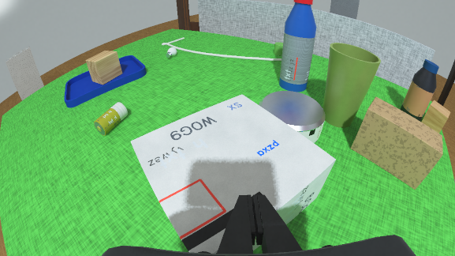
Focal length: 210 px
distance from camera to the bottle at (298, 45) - 29.1 centimeters.
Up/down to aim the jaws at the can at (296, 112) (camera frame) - Up.
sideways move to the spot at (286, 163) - Right: 3.0 centimeters.
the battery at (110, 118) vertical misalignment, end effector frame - Up: 0.3 centimeters.
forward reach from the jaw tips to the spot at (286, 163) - 4.9 centimeters.
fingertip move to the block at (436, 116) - Right: 35.2 centimeters, up: 1.5 centimeters and forward: 15.6 centimeters.
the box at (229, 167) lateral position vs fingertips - Left: 1.2 centimeters.
